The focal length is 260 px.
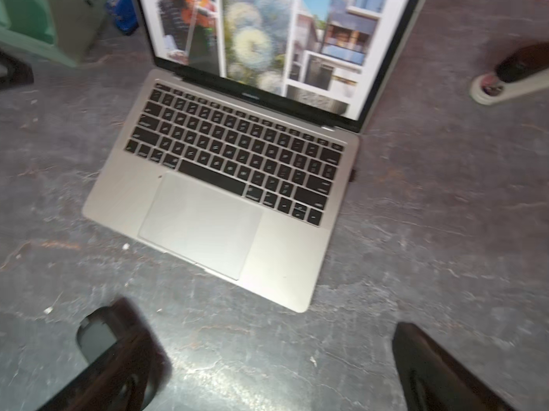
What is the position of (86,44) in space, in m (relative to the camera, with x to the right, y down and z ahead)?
(-0.287, -0.229, 0.379)

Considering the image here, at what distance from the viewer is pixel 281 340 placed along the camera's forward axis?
0.305m

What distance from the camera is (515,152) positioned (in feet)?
1.068

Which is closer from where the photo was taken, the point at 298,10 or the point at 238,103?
the point at 298,10

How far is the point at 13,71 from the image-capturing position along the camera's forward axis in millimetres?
187

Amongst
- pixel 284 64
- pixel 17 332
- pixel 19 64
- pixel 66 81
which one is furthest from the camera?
pixel 66 81

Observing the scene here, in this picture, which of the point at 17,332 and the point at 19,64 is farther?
the point at 17,332

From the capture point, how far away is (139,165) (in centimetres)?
33.9

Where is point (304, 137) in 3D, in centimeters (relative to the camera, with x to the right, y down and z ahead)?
(3.8, -8.2, 33.3)

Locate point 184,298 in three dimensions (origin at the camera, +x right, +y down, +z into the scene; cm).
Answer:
(-10.9, 10.3, 31.8)

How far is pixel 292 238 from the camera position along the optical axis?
314mm

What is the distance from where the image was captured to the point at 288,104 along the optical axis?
1.105 feet

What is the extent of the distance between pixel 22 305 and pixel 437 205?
1.725 feet

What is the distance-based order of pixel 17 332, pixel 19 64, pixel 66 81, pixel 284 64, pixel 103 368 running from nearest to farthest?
pixel 103 368 → pixel 19 64 → pixel 284 64 → pixel 17 332 → pixel 66 81

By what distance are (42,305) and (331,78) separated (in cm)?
43.3

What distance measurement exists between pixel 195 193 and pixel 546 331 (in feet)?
1.376

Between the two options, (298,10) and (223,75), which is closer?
(298,10)

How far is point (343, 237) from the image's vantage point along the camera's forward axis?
32.0cm

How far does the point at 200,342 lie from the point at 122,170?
0.742 feet

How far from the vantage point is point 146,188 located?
334 mm

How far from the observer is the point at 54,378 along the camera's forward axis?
31.0 centimetres

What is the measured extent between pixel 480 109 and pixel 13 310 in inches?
25.17

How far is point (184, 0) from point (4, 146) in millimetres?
331
